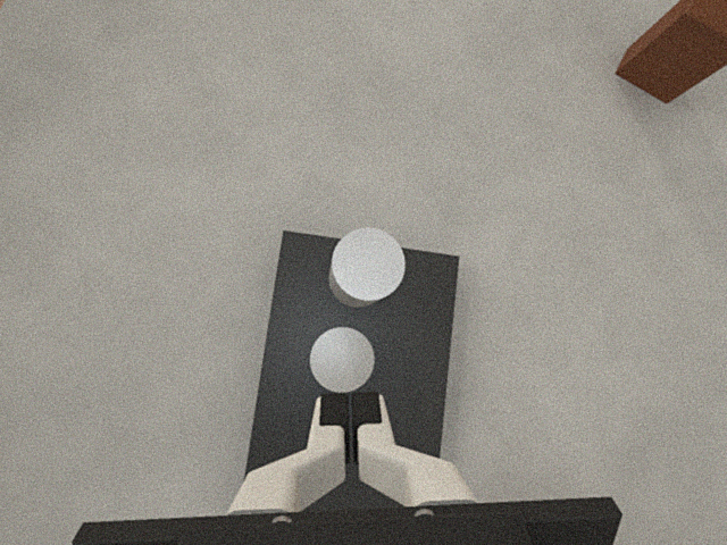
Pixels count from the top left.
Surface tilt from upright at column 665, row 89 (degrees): 0
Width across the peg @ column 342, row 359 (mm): 33
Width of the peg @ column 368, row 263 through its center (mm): 31
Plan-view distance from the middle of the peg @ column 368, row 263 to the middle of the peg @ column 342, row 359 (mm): 44
